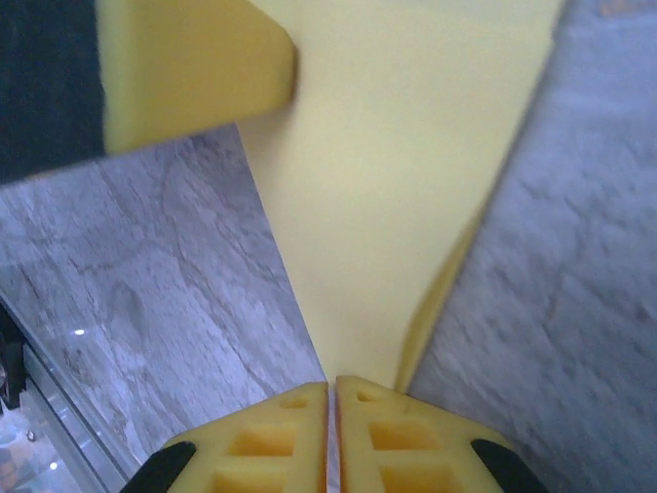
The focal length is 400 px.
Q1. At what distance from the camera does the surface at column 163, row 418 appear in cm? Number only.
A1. 15.8

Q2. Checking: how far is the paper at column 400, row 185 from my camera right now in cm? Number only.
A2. 7.5

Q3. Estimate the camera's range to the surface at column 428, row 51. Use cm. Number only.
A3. 6.8

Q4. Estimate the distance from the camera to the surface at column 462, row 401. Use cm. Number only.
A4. 7.6

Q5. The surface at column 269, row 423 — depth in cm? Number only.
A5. 7.1

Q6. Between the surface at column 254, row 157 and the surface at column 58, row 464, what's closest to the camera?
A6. surface at column 254, row 157

